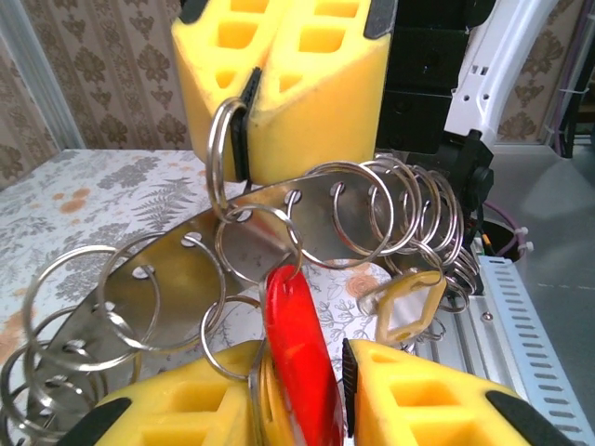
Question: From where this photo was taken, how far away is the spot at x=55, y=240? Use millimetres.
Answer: about 527 mm

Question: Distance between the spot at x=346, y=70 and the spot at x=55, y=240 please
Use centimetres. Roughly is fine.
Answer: about 59 cm

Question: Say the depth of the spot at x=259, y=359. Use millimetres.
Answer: about 75 mm

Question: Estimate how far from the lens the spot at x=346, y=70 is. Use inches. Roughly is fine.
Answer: about 3 in

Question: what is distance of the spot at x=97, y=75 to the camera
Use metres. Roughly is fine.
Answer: about 0.74 m

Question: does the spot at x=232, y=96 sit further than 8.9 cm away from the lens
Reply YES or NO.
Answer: NO

